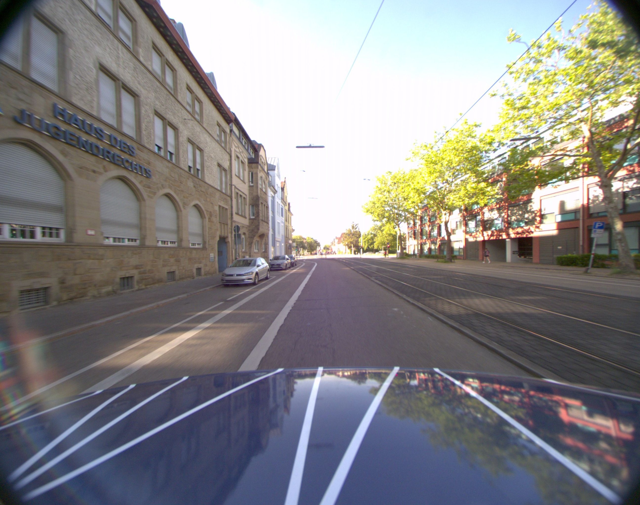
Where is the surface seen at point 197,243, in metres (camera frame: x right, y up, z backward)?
(-8.19, 0.75, -14.83)

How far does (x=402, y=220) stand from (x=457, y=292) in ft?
137

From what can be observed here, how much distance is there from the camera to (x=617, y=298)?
659 cm

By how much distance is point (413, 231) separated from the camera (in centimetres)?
5144

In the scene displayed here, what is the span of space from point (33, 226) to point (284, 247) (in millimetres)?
38096

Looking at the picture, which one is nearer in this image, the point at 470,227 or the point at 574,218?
the point at 574,218

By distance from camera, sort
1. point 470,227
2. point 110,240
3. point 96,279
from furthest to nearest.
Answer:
point 470,227, point 110,240, point 96,279

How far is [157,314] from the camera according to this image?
686 centimetres

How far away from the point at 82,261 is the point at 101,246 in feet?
3.06

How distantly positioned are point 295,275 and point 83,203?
11.4 meters

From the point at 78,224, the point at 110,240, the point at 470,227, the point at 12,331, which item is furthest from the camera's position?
the point at 470,227

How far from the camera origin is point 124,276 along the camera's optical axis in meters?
9.14

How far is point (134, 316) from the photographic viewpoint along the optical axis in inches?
255

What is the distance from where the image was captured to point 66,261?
707 cm

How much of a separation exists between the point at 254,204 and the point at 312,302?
1948 centimetres

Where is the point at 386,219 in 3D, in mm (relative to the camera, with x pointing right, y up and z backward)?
(13820, 7589, -48002)

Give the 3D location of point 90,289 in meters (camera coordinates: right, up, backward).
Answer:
(-7.99, -1.20, -7.79)

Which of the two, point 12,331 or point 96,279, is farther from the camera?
point 96,279

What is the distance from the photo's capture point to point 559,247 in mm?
19729

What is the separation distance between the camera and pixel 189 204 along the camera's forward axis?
13.6 m

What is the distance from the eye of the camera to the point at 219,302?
818cm

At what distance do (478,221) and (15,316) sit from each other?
38600 millimetres
